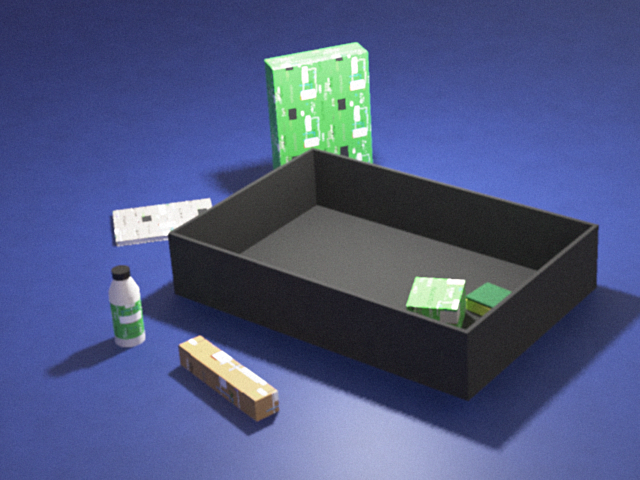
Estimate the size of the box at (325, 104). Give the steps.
Physical size ≈ 19.3 cm
Opposite edges: (268, 109), (369, 102)
Size in the image = √((369 − 268)² + (109 − 102)²) = 101 px
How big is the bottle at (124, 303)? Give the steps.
Physical size ≈ 13.9 cm
Opposite edges: (119, 265), (131, 346)
Size in the image = √((131 − 119)² + (346 − 265)²) = 82 px
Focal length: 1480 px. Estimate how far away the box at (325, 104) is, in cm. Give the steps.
Distance = focal length × physical size ÷ size in the image = 1480 × 19.3 ÷ 101 = 282.8 cm
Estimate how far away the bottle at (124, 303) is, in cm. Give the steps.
Distance = focal length × physical size ÷ size in the image = 1480 × 13.9 ÷ 82 = 250.9 cm
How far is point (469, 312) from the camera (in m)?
2.444
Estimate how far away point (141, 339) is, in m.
2.423
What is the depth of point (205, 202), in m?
2.843
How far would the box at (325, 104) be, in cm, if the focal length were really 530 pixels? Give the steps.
Distance = focal length × physical size ÷ size in the image = 530 × 19.3 ÷ 101 = 101.3 cm
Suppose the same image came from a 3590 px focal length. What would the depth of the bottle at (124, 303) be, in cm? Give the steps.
Distance = focal length × physical size ÷ size in the image = 3590 × 13.9 ÷ 82 = 608.5 cm
